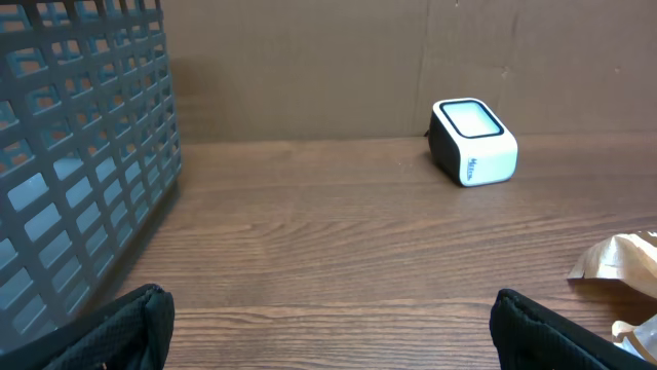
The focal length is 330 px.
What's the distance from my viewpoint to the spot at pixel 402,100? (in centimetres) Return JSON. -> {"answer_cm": 59.6}
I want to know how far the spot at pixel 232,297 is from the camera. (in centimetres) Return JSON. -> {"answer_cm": 31.0}
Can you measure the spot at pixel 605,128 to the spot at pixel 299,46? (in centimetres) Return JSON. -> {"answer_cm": 58.3}
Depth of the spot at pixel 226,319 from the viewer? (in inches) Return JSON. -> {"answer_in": 11.4}
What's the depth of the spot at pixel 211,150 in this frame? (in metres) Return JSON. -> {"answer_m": 0.592}
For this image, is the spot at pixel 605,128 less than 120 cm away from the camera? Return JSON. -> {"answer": true}
